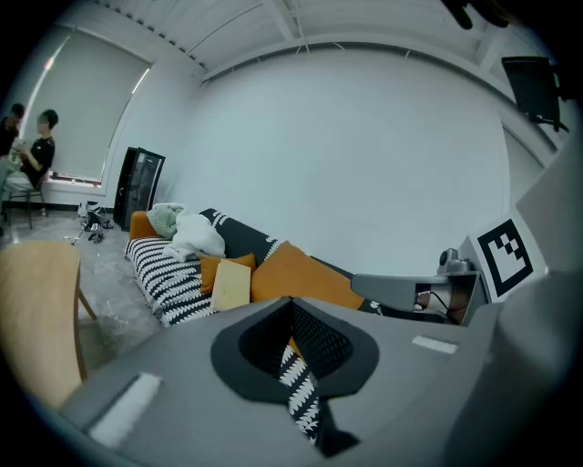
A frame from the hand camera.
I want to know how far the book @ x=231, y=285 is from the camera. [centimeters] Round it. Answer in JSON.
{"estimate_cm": 54}
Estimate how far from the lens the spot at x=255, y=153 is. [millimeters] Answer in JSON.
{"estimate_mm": 1033}
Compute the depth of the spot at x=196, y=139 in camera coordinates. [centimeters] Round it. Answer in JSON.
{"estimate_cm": 144}
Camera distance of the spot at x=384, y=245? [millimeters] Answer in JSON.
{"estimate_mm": 682}
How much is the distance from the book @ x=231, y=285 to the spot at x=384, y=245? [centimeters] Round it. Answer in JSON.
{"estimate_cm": 81}
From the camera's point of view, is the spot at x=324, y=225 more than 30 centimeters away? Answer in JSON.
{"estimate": true}
